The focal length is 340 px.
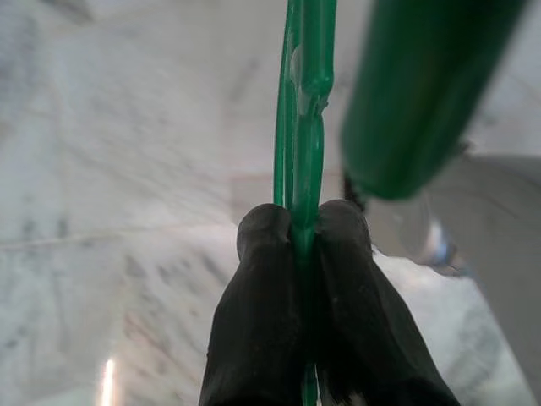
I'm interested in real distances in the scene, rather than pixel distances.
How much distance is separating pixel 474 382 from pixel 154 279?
26.16 inches

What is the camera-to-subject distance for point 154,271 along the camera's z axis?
66.5 centimetres

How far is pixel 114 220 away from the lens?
0.644 meters

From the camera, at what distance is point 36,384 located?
746mm

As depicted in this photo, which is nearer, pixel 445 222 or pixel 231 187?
pixel 445 222

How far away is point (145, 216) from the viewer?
641 mm

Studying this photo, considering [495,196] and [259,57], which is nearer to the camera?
[495,196]

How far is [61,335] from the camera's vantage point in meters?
0.704

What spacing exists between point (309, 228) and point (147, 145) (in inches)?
23.54

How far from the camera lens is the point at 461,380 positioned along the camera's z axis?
670 millimetres

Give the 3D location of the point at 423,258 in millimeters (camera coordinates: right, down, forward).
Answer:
(123, 44, 278)

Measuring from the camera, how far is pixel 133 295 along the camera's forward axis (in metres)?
0.678

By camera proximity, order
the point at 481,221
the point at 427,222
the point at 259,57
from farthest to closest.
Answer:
the point at 259,57 → the point at 427,222 → the point at 481,221

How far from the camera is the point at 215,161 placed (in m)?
0.617

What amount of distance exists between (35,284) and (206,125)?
47.9cm

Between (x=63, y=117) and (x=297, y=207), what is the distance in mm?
682

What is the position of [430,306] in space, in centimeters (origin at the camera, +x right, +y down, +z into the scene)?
(29.9, 19.2, 64.2)
